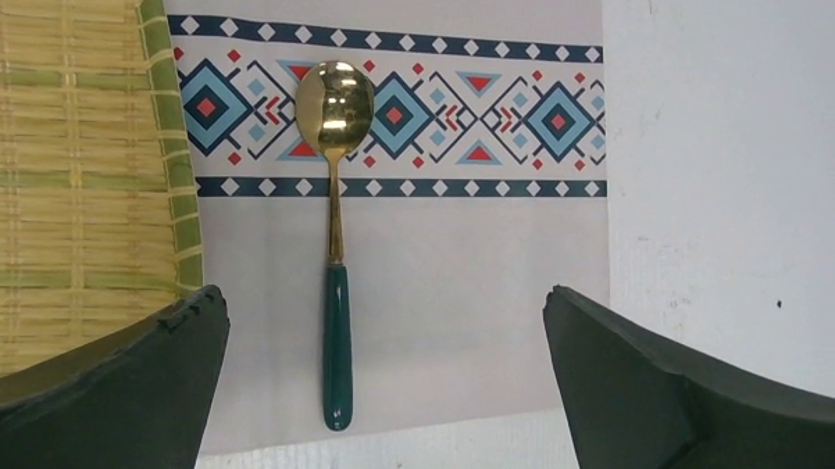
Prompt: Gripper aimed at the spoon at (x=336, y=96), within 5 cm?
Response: yes

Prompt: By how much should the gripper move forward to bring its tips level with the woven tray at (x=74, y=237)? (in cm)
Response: 7.3

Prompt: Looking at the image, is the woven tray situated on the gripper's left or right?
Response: left

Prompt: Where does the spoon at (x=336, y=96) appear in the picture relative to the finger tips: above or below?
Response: above

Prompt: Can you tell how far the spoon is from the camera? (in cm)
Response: 25.6

